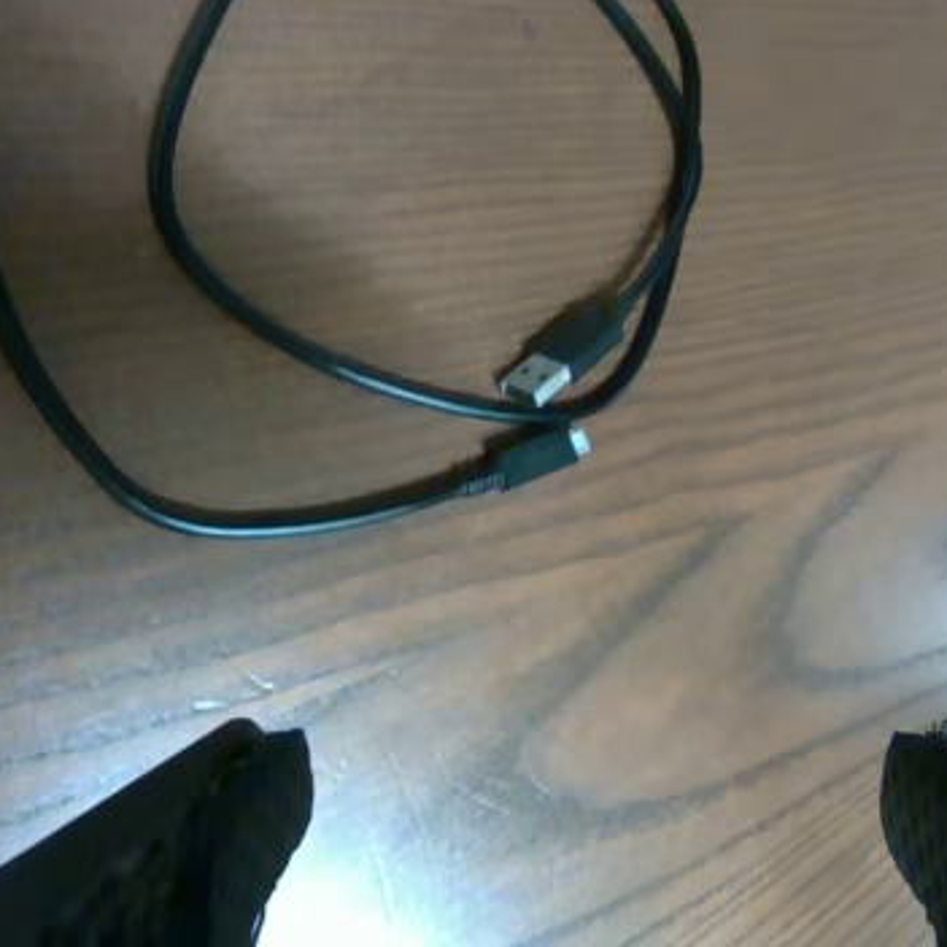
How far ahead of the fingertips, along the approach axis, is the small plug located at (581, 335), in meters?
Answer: 0.142 m
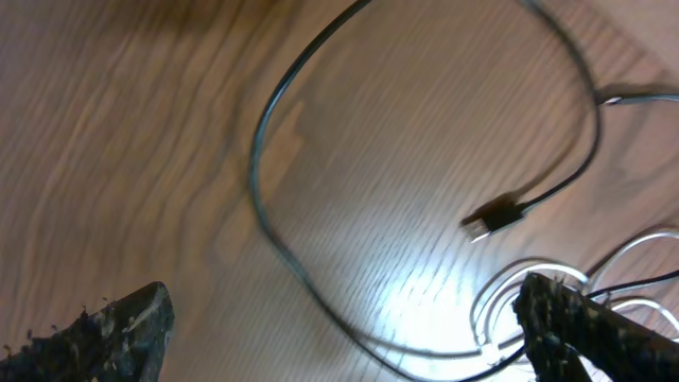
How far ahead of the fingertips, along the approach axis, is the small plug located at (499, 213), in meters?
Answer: 0.145 m
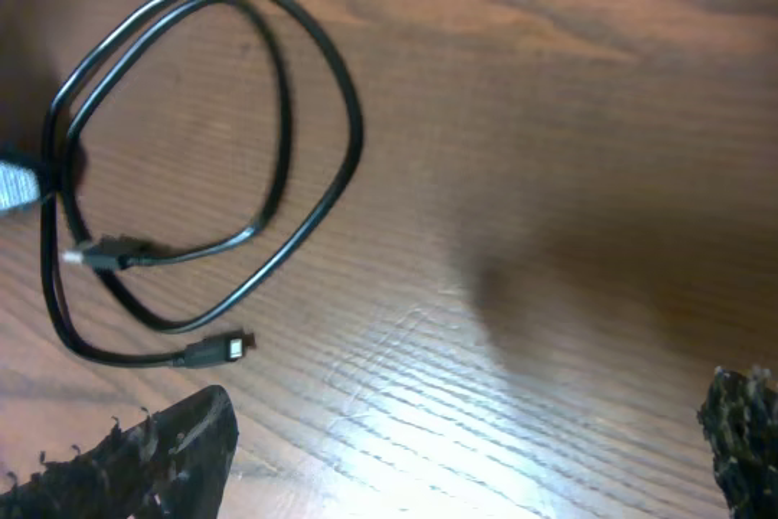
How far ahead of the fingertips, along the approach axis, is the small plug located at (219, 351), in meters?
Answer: 0.086 m
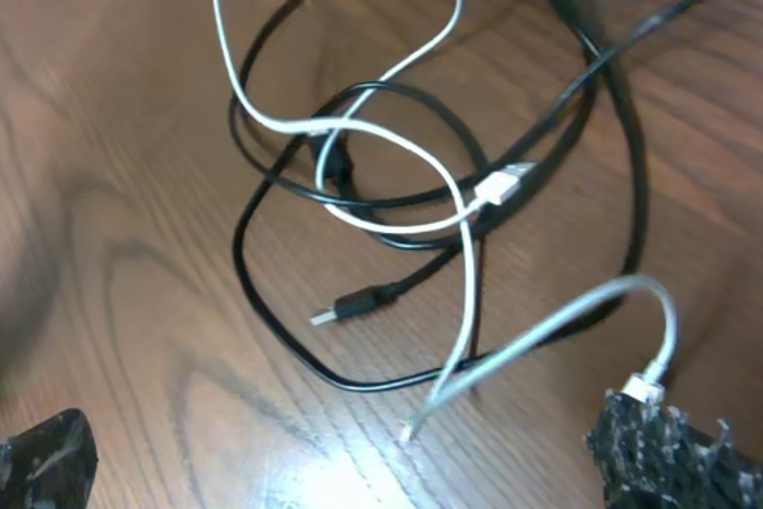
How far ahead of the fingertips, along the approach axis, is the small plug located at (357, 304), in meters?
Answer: 0.142 m
